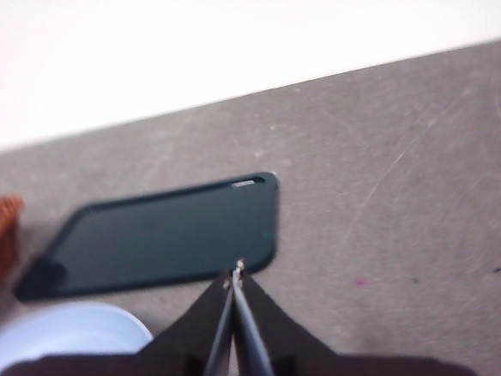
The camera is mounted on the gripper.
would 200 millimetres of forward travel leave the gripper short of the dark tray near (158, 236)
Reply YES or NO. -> YES.
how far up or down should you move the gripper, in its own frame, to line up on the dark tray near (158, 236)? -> Down: 107 millimetres.
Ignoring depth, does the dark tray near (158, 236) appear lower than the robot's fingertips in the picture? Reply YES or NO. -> NO.
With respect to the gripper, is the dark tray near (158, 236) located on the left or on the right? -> left
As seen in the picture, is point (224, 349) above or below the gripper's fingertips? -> Below.
